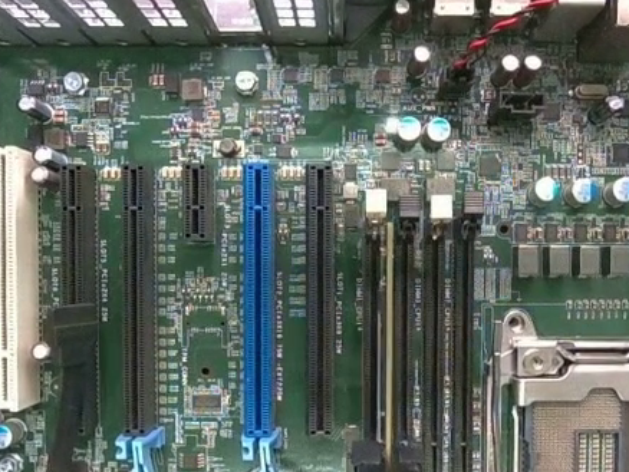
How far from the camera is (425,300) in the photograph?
19.0cm

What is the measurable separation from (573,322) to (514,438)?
4.5 cm

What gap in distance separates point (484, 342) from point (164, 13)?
0.147 metres

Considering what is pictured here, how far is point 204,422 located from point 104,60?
0.425ft

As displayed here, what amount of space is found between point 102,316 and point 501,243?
14.0 centimetres

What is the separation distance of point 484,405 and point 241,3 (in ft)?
0.492

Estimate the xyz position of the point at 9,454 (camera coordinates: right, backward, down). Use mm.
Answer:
(-107, -197, 76)

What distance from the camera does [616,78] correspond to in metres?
0.193

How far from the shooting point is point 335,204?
0.196 m

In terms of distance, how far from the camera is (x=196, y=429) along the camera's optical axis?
19.3cm

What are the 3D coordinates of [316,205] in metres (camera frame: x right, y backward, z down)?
(0.001, -0.187, -0.010)

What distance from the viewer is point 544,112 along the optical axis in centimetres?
19.3

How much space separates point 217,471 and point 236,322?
5.2 centimetres

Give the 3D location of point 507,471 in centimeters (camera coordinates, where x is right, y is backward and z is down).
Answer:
(6.6, -18.4, 8.1)

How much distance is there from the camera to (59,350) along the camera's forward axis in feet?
0.564

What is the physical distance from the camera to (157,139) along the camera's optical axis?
0.201m

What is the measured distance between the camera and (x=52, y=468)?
18.1 centimetres

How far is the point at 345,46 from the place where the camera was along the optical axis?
7.86 inches
